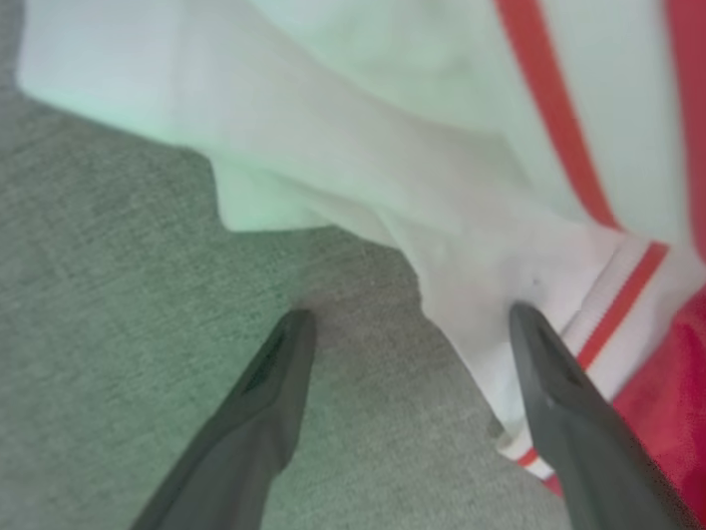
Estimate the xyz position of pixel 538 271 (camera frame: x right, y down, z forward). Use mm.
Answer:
(38, 2, 96)

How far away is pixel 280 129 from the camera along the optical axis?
0.280 feet

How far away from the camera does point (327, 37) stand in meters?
0.081

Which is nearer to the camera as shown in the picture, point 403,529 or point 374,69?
point 374,69

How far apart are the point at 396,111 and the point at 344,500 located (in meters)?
0.093

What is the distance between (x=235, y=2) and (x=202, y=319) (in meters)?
0.061

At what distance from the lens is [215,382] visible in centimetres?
11.0

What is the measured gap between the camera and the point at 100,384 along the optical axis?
4.36 inches

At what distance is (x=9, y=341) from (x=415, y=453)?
9.0 centimetres

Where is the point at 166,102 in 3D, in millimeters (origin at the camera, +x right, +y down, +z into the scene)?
(-31, -28, 86)

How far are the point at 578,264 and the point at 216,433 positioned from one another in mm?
74

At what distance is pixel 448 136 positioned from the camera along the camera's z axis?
8.7 cm

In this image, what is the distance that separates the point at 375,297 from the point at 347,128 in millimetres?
36

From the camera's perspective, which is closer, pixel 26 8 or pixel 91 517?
pixel 26 8

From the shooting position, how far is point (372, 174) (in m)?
0.088

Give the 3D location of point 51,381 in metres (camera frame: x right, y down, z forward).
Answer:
(-0.063, 0.024, 0.111)

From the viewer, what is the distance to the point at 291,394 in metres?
0.087

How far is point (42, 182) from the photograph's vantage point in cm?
9.7

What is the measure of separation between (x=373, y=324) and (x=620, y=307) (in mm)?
53

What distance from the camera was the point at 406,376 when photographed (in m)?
0.110

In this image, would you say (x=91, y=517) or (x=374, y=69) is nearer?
(x=374, y=69)
